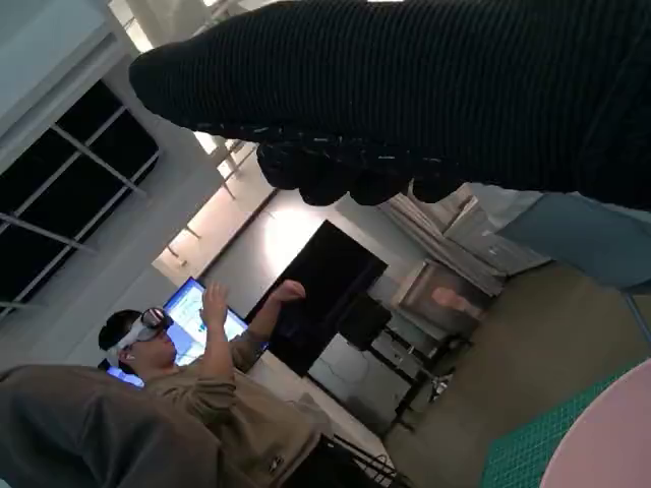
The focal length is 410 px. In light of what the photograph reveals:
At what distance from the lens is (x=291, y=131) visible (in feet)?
0.242

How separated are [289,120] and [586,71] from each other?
0.044 meters

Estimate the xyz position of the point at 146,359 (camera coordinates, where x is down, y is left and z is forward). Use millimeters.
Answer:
(322, 488, 1122)

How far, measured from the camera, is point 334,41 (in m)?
0.064

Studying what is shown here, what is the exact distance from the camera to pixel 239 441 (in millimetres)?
909

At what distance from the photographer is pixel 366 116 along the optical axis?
0.215 feet

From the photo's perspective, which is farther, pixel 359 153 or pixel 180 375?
pixel 180 375

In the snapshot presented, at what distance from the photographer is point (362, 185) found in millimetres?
131

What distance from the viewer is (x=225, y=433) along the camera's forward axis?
91.0 cm

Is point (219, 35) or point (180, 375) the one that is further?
point (180, 375)

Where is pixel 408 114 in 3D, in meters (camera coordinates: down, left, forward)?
(-0.020, -0.013, 0.063)

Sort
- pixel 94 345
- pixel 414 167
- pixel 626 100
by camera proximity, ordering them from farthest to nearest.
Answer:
pixel 94 345 → pixel 414 167 → pixel 626 100

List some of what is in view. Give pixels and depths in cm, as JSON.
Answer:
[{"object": "headset", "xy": [141, 330], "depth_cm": 112.8}]

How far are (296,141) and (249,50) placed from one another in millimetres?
17

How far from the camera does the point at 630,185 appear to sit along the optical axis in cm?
5.3

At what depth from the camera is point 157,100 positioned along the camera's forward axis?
0.085 metres
